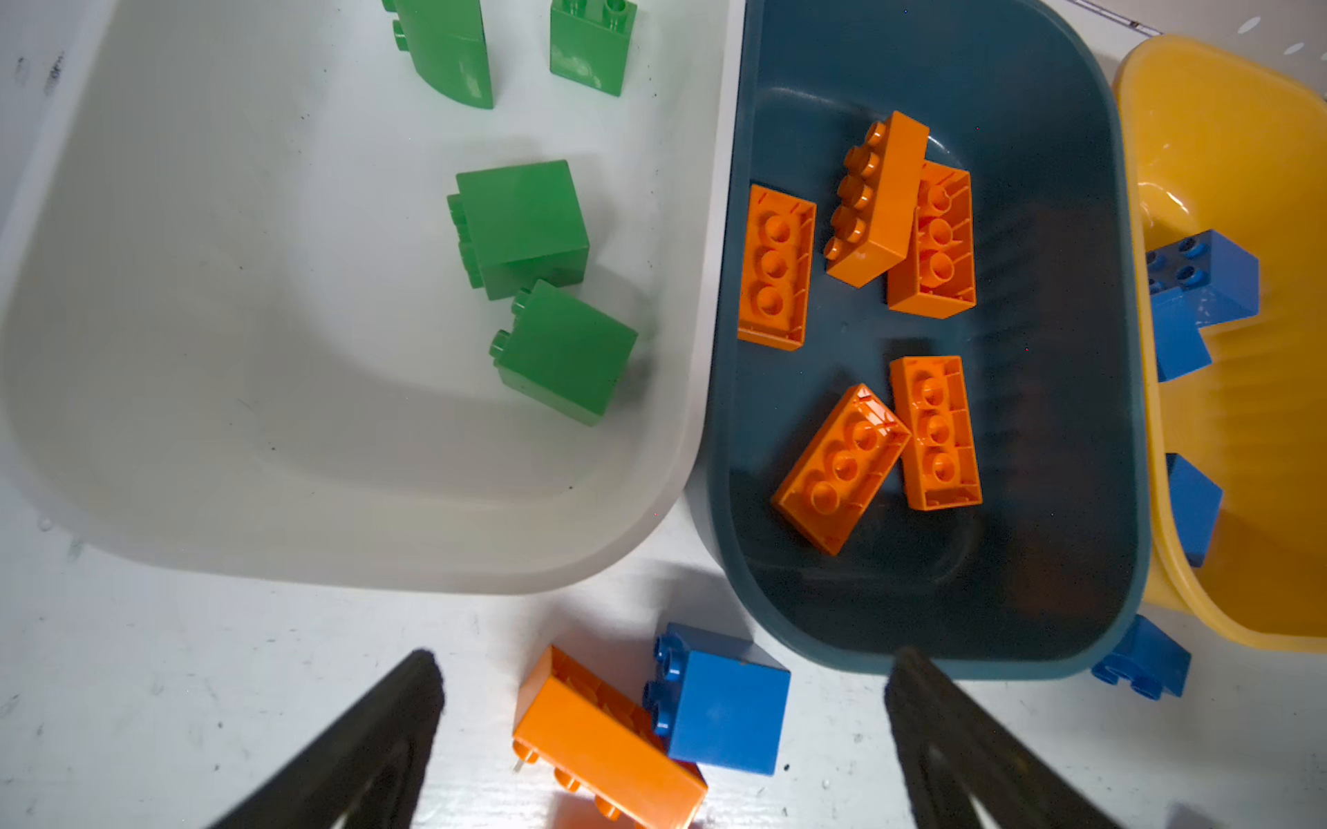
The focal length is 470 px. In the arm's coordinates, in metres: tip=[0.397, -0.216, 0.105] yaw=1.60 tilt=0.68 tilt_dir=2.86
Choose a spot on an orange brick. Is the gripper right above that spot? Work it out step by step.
Orange brick: pixel (603, 747)
Where the gripper would land: (598, 586)
Error right in the image ~ -0.001 m
Error up in the image ~ -0.040 m
Image right, in the arm's axes = (cos(yaw), sin(yaw)) = (cos(1.60), sin(1.60)) = (-0.029, 1.000)
Image up, in the arm's axes = (-sin(yaw), cos(yaw)) = (-1.000, -0.029)
Move = error right * image right + error up * image up = -0.001 * (-0.029, 1.000) + (-0.040) * (-1.000, -0.029) = (0.040, 0.000) m
New position = tip + move = (0.397, -0.216) + (0.040, 0.000) = (0.437, -0.216) m
Distance to move = sqrt(0.040**2 + 0.000**2) = 0.040 m
Lined up (within 0.02 m)? 0.040 >= 0.02, so no
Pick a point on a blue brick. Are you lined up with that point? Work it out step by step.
Blue brick: pixel (724, 703)
Where the gripper would land: (598, 586)
Error right in the image ~ 0.039 m
Error up in the image ~ -0.032 m
Image right, in the arm's axes = (cos(yaw), sin(yaw)) = (cos(1.60), sin(1.60)) = (-0.029, 1.000)
Image up, in the arm's axes = (-sin(yaw), cos(yaw)) = (-1.000, -0.029)
Move = error right * image right + error up * image up = 0.039 * (-0.029, 1.000) + (-0.032) * (-1.000, -0.029) = (0.031, 0.040) m
New position = tip + move = (0.397, -0.216) + (0.031, 0.040) = (0.428, -0.176) m
Distance to move = sqrt(0.031**2 + 0.040**2) = 0.051 m
Lined up (within 0.02 m)? 0.051 >= 0.02, so no
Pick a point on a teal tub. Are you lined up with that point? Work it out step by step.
Teal tub: pixel (1063, 430)
Where the gripper would land: (598, 586)
Error right in the image ~ 0.183 m
Error up in the image ~ 0.056 m
Image right, in the arm's axes = (cos(yaw), sin(yaw)) = (cos(1.60), sin(1.60)) = (-0.029, 1.000)
Image up, in the arm's axes = (-sin(yaw), cos(yaw)) = (-1.000, -0.029)
Move = error right * image right + error up * image up = 0.183 * (-0.029, 1.000) + 0.056 * (-1.000, -0.029) = (-0.061, 0.181) m
New position = tip + move = (0.397, -0.216) + (-0.061, 0.181) = (0.336, -0.035) m
Distance to move = sqrt((-0.061)**2 + 0.181**2) = 0.191 m
Lined up (within 0.02 m)? 0.191 >= 0.02, so no
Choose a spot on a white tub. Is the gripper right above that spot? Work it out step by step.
White tub: pixel (215, 503)
Where the gripper would land: (598, 586)
Error right in the image ~ -0.109 m
Error up in the image ~ 0.031 m
Image right, in the arm's axes = (cos(yaw), sin(yaw)) = (cos(1.60), sin(1.60)) = (-0.029, 1.000)
Image up, in the arm's axes = (-sin(yaw), cos(yaw)) = (-1.000, -0.029)
Move = error right * image right + error up * image up = -0.109 * (-0.029, 1.000) + 0.031 * (-1.000, -0.029) = (-0.028, -0.110) m
New position = tip + move = (0.397, -0.216) + (-0.028, -0.110) = (0.369, -0.326) m
Distance to move = sqrt((-0.028)**2 + (-0.110)**2) = 0.114 m
Lined up (within 0.02 m)? 0.114 >= 0.02, so no
